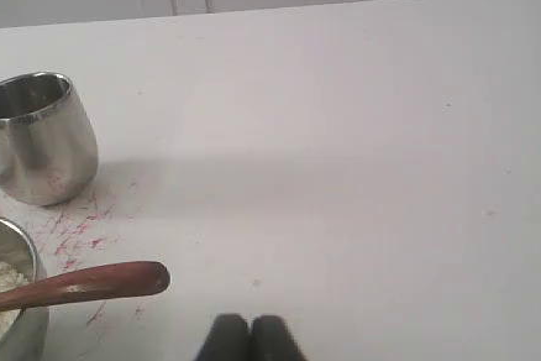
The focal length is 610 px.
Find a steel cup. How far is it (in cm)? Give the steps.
Location: (35, 134)
Edge pixels: (14, 78), (58, 201)
Size in pixels = sqrt((58 - 14)^2 + (201 - 78)^2) = 131 px
True size: about 9.5 cm
Distance = focal length * true size / size in pixels = 610 * 9.5 / 131 = 44.2 cm
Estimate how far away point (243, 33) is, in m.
0.688
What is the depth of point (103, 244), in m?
0.413
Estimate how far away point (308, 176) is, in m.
0.450
